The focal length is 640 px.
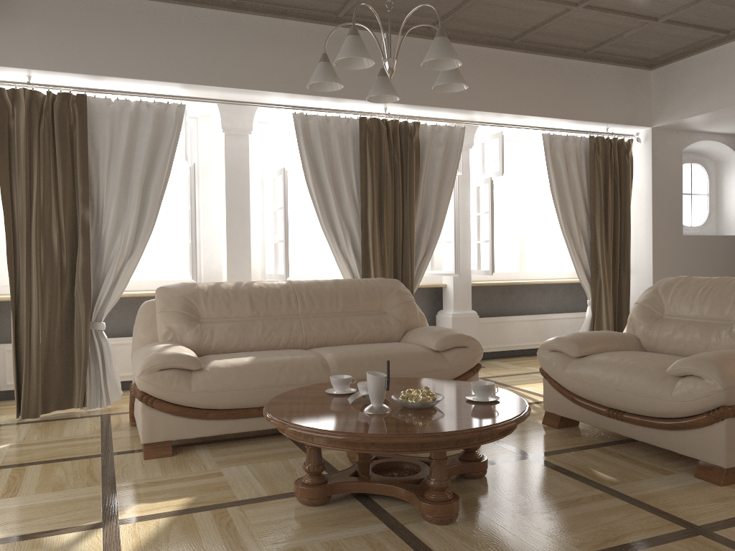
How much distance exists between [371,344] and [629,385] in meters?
1.58

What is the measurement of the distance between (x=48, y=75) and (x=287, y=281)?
2113mm

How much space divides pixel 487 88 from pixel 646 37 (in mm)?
1408

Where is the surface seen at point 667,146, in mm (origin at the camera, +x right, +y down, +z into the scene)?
(2984, -1280, 6324)

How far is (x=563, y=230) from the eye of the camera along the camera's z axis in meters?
6.08

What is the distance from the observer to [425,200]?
5.52m

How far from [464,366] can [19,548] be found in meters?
2.57

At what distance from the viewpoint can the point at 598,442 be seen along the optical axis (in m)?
3.51

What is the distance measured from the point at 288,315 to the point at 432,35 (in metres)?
2.66

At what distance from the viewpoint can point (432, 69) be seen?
2661 millimetres

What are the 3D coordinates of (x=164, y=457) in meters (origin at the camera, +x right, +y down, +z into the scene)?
(-1.07, 0.96, 3.35)

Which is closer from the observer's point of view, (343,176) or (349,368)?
(349,368)

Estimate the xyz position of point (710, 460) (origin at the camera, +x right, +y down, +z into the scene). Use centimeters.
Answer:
(154, 83, 286)

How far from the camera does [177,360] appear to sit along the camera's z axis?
11.1 feet

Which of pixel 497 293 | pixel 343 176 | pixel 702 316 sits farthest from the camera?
pixel 497 293

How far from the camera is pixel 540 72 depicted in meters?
5.71

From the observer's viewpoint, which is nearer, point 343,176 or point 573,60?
point 343,176

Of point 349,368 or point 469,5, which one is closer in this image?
point 349,368

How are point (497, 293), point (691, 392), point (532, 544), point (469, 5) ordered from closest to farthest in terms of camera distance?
point (532, 544) → point (691, 392) → point (469, 5) → point (497, 293)

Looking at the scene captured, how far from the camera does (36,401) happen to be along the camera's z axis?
423cm

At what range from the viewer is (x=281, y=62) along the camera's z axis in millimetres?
4782

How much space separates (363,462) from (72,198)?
9.32ft

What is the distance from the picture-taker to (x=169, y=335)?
3.86 m
